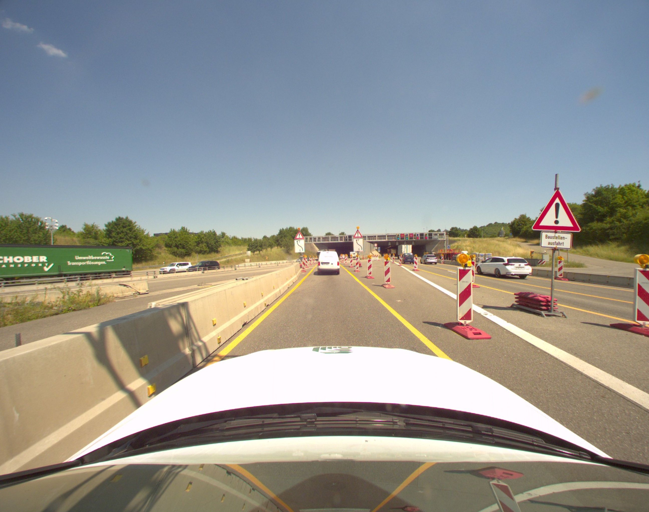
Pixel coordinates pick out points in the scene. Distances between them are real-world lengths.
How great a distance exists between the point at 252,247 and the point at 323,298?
7177 cm

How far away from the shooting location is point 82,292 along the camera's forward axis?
8.75 m

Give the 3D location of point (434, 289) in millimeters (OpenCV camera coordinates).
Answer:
(4623, 1525, 10641)

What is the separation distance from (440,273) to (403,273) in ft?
9.58

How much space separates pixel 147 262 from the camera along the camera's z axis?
178 ft

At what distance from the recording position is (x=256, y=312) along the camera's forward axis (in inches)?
248

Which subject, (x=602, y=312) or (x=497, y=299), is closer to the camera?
(x=602, y=312)

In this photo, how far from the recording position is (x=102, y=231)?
50.6 meters

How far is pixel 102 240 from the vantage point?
4834 cm

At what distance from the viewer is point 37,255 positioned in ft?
81.8

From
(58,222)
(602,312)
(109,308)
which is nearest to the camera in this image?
(602,312)

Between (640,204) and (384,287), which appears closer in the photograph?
(384,287)

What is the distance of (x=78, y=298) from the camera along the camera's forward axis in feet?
26.0

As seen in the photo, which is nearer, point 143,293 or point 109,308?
point 109,308

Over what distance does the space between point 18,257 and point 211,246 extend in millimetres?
55492

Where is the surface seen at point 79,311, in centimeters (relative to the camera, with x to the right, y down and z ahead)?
(-730, 166, 711)

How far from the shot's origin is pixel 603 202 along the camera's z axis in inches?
1853

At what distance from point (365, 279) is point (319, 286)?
15.5 feet

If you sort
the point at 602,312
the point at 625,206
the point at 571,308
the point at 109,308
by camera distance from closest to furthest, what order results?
the point at 602,312 → the point at 571,308 → the point at 109,308 → the point at 625,206

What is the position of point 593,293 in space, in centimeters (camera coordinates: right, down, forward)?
(1073, 158, 987)

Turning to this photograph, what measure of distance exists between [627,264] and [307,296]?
4350cm

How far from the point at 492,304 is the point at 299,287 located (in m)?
7.90

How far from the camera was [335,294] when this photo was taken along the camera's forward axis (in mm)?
9546
